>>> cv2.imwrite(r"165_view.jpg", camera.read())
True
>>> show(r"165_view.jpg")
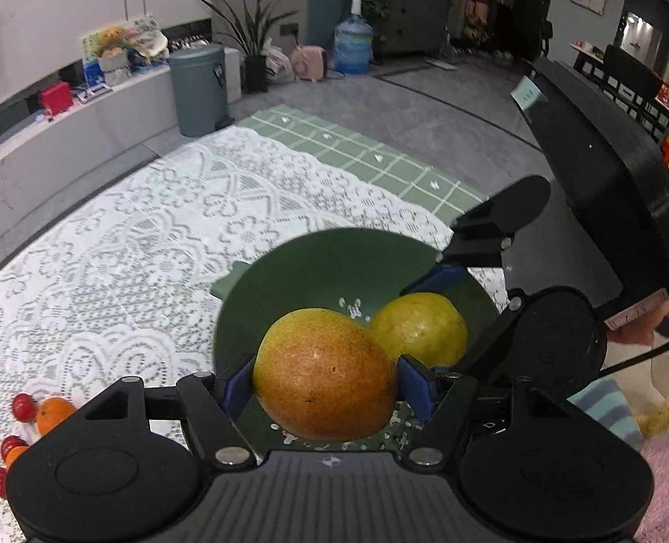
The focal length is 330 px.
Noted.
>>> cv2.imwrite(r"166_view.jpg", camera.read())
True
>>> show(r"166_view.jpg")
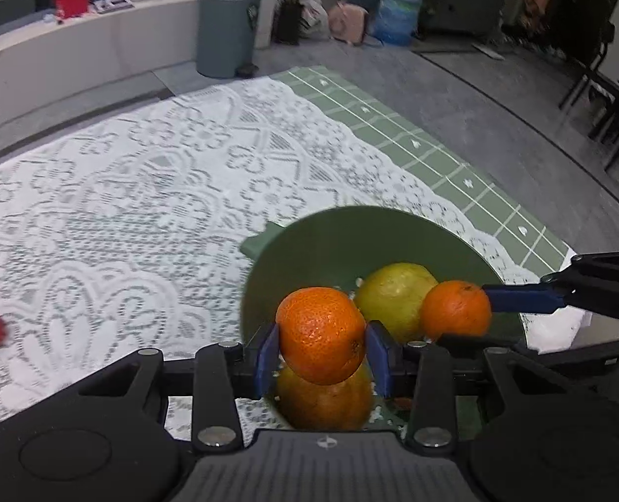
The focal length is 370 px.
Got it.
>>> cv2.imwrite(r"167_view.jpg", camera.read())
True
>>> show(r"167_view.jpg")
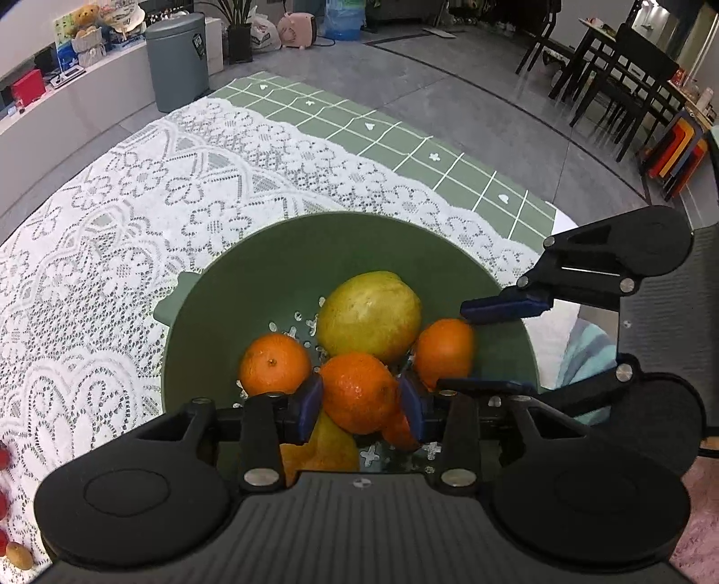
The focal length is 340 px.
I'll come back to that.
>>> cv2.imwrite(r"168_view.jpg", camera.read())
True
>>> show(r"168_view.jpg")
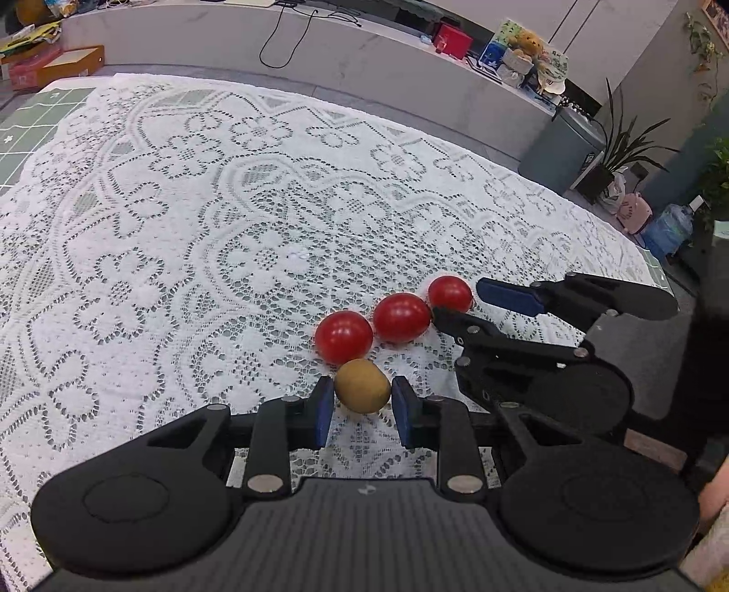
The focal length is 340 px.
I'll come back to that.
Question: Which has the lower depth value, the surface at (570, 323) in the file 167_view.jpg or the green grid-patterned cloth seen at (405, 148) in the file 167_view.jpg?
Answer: the surface at (570, 323) in the file 167_view.jpg

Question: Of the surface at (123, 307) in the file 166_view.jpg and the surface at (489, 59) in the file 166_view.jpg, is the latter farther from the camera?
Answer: yep

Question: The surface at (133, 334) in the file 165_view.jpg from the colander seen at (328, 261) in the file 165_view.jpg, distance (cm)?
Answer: 19.8 cm

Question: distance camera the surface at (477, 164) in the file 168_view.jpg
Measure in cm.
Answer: 38.4 cm

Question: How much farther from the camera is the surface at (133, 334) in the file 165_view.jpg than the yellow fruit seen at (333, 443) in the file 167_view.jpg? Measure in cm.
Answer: 10.5 cm

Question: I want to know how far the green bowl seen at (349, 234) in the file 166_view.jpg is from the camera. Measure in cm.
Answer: 28.5 cm

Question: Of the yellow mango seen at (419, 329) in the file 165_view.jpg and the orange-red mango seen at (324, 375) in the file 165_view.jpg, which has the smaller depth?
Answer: the orange-red mango

